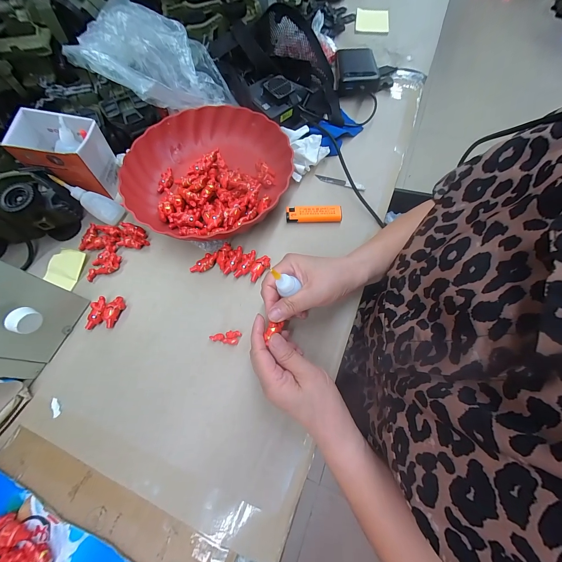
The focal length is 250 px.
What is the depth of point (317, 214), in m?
0.367
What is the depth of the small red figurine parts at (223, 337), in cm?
31.2
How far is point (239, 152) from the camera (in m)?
0.357
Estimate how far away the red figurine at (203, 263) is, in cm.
35.1
